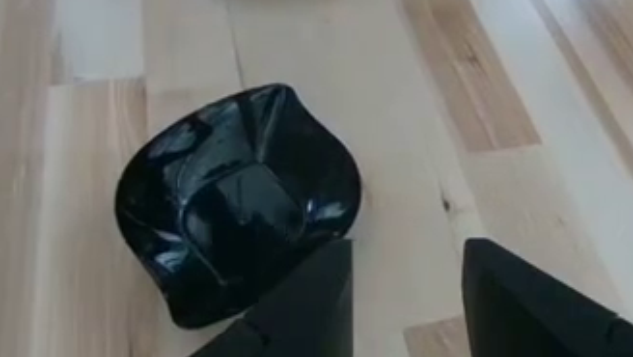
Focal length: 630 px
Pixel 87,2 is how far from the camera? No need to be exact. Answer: 335 mm.
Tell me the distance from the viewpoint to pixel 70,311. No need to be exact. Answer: 235 mm.
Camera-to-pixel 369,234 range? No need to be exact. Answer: 257 mm.
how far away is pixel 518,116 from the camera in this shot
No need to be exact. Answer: 296 mm.
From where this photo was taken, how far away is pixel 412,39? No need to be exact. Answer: 326 mm.
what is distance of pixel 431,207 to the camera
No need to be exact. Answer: 265 mm.
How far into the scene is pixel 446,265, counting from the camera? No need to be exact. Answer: 249 mm.
